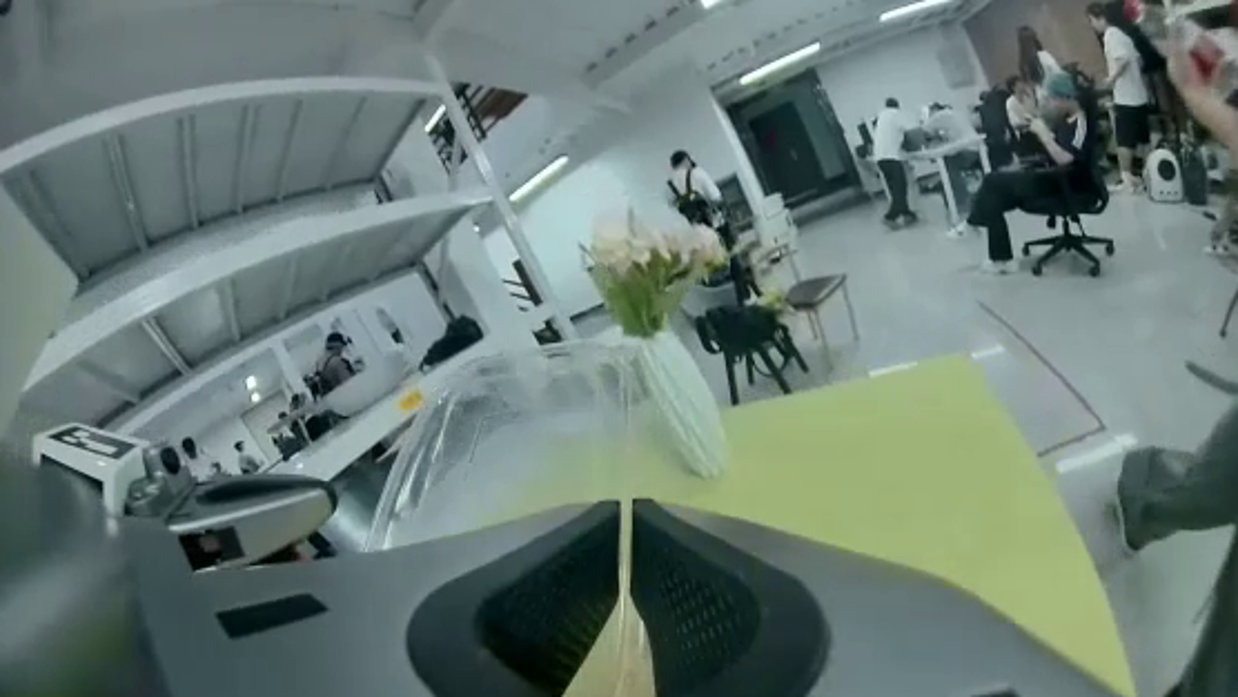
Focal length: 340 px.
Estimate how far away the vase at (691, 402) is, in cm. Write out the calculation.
Real span ≈ 6.9 cm
Opposite edges: (660, 415), (712, 394)
Span in pixels = √((712 − 660)² + (415 − 394)²) = 56 px
Distance from the camera = focal length × real span / span in pixels = 340 × 6.9 / 56 = 41.9 cm
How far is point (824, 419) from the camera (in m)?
0.426
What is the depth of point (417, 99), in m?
0.883
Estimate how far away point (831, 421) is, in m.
0.416
